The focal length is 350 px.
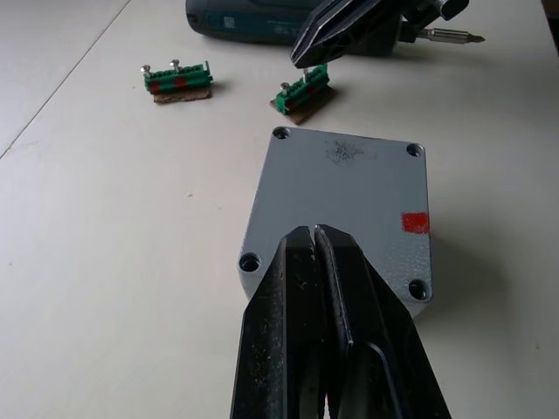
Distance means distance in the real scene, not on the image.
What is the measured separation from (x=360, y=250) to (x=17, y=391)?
17.9 cm

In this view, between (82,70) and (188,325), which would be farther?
(82,70)

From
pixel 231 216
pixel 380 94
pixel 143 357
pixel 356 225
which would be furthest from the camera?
pixel 380 94

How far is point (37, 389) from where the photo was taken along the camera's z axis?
158 millimetres

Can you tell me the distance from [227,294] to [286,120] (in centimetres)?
13.2

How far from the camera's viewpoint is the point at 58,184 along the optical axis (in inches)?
8.73

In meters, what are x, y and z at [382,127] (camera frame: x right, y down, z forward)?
(0.072, -0.058, 0.243)

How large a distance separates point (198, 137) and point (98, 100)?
0.092m

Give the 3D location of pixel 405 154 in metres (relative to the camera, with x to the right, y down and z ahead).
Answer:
(0.058, -0.025, 0.158)

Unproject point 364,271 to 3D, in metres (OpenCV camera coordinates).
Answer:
(0.017, 0.013, 0.070)

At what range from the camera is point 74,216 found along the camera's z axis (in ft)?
0.684

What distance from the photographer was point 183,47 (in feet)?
0.966

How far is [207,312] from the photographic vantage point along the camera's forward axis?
0.579 ft

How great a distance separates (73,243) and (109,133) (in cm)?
8.7

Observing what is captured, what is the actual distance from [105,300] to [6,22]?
1.021ft

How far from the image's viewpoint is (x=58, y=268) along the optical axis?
0.191 meters

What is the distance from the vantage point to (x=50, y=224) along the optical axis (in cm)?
20.5

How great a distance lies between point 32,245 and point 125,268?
60mm

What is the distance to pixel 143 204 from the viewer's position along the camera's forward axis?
0.212m

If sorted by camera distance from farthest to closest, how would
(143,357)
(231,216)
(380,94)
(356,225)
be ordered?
(380,94) → (231,216) → (143,357) → (356,225)

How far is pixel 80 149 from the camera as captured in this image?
0.237 meters

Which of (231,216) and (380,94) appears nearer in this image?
(231,216)
